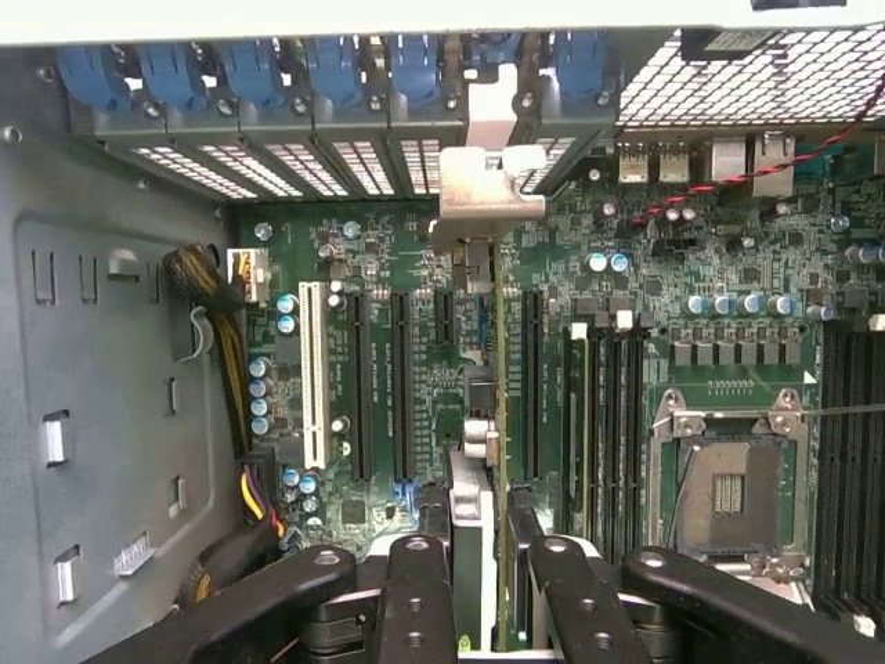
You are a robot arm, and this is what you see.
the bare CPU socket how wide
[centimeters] 4.7 centimetres
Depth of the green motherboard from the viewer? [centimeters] 26.0 centimetres
